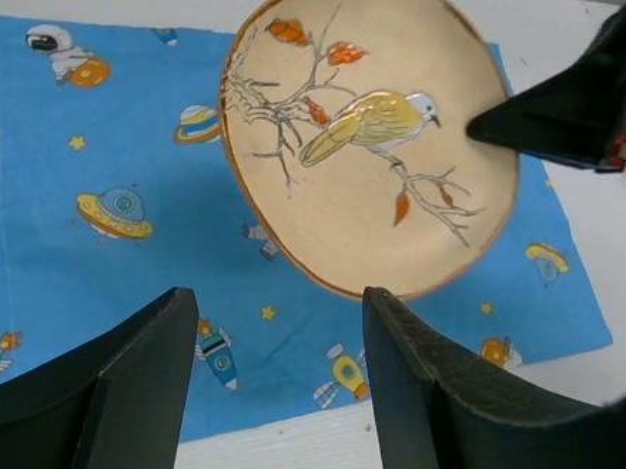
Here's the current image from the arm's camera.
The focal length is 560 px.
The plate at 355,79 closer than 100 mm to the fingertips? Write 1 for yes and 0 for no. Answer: 0
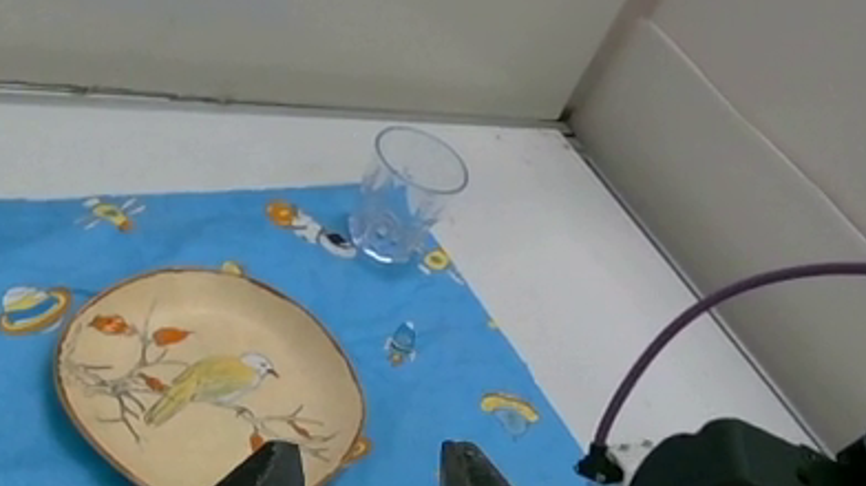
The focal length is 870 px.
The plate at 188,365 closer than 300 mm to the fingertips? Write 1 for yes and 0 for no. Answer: 0
